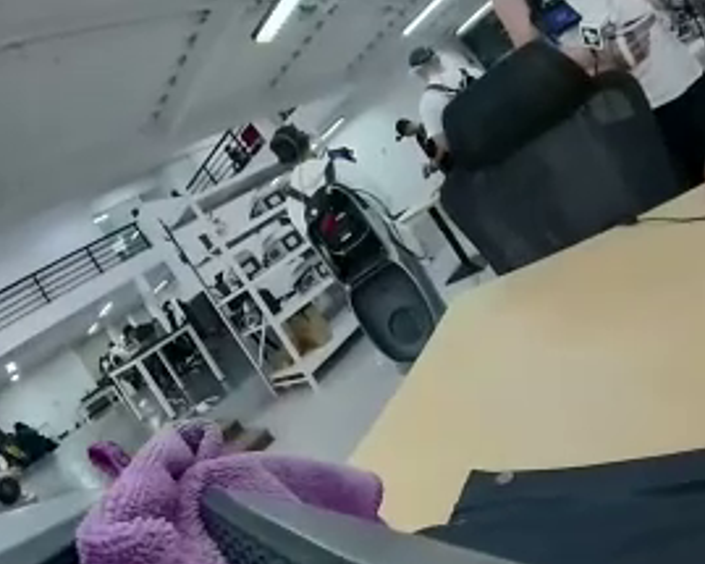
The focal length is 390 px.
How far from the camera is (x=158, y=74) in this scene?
2906 mm

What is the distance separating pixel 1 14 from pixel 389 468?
254.9 centimetres

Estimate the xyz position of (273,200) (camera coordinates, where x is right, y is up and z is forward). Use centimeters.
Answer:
(-73.2, 80.3, 384.6)

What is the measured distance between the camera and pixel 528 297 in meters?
0.833

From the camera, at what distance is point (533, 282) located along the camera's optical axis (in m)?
0.878

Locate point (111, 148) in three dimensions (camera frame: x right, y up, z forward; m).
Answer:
(-2.133, 1.319, 3.119)

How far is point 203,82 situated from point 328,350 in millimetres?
2639

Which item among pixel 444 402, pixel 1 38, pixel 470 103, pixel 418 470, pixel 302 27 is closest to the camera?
pixel 418 470

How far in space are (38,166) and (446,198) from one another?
329.4 centimetres

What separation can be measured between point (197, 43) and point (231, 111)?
1303 millimetres

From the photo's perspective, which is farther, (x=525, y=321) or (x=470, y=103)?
(x=470, y=103)

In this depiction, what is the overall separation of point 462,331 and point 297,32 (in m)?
4.203

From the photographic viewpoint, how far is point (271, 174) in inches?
152.01

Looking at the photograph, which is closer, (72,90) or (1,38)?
(1,38)

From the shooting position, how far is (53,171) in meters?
2.668

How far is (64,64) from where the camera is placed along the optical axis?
197.6 centimetres

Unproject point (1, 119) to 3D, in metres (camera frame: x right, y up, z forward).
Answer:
(-2.246, 1.209, 1.863)

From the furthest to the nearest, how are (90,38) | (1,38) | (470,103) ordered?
(90,38)
(1,38)
(470,103)

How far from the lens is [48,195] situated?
2591mm

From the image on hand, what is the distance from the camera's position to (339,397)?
300.8cm

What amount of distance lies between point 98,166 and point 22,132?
86.9cm

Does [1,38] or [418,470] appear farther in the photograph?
[1,38]

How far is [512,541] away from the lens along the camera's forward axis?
12.92 inches
